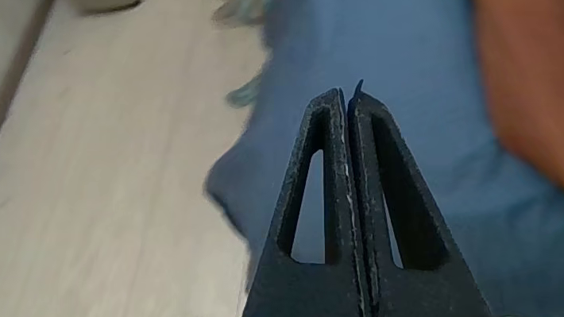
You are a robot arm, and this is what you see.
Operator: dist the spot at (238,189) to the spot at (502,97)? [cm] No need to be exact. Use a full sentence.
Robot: The distance of the spot at (238,189) from the spot at (502,97) is about 26cm.
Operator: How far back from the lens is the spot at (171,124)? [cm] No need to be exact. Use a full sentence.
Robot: The spot at (171,124) has a depth from the camera of 101cm.
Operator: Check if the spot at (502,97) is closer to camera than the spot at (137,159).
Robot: Yes.
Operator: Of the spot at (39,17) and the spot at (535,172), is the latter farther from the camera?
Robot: No.
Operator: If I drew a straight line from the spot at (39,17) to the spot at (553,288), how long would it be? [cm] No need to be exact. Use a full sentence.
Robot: The estimated distance from the spot at (553,288) to the spot at (39,17) is 100cm.
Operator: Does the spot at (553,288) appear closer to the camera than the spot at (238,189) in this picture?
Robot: Yes.
